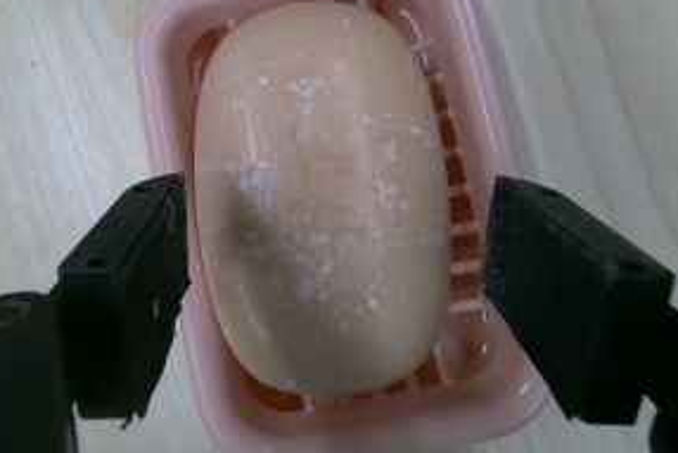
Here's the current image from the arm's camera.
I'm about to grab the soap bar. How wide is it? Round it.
2 in.
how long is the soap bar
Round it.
4 in.
